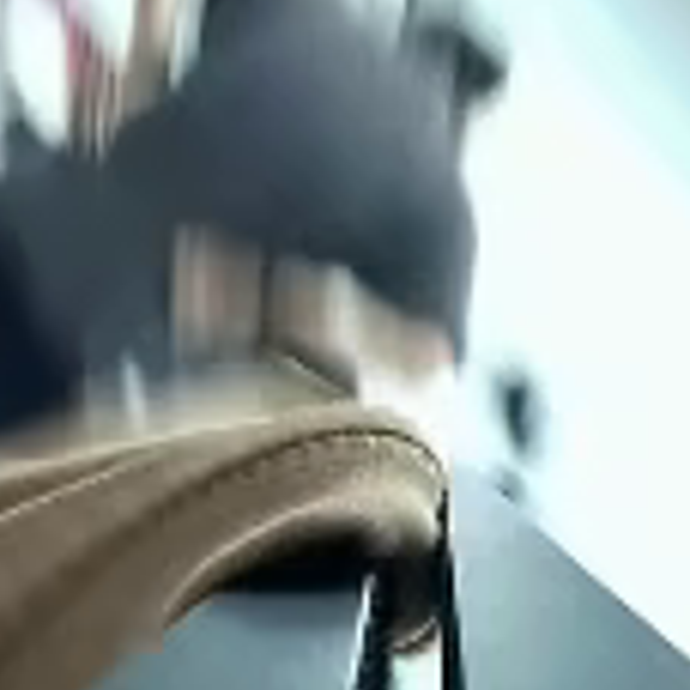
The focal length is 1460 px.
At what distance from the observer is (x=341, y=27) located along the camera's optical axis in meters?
1.98

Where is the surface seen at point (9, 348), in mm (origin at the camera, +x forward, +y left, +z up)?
(1836, 419, -3)

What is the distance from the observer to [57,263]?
6.056 ft

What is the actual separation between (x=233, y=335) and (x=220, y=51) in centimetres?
38.1

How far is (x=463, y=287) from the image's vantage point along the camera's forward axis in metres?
2.01

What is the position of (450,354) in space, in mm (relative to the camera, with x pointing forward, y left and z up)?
(1980, -144, -12)

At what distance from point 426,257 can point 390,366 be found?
156 millimetres

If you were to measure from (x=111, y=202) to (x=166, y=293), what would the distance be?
0.14 metres

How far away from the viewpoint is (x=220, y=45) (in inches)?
76.77

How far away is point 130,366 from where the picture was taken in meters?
1.89

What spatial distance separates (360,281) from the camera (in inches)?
76.93

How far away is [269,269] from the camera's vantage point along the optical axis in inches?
76.40

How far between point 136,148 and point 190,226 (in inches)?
4.90

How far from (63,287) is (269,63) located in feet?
1.32

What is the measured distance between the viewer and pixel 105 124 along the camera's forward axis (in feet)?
6.29

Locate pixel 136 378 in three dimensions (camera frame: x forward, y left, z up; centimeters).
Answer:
(189.1, 26.8, -4.3)

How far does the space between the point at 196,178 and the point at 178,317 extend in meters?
0.18

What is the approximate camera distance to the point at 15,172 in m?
1.86
